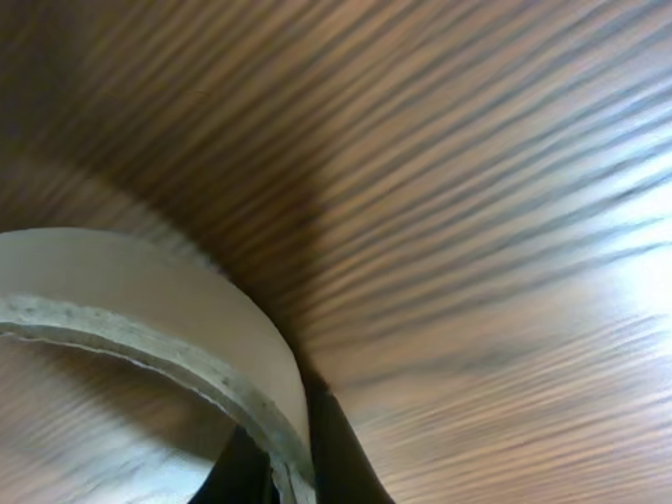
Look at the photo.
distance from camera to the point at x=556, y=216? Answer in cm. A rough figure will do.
7 centimetres.
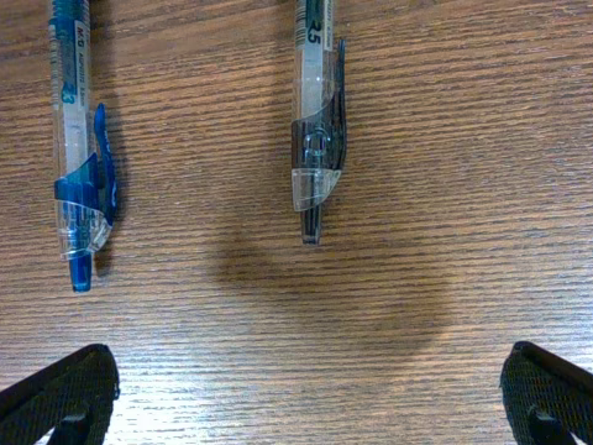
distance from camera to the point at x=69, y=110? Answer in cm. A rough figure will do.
12 centimetres.
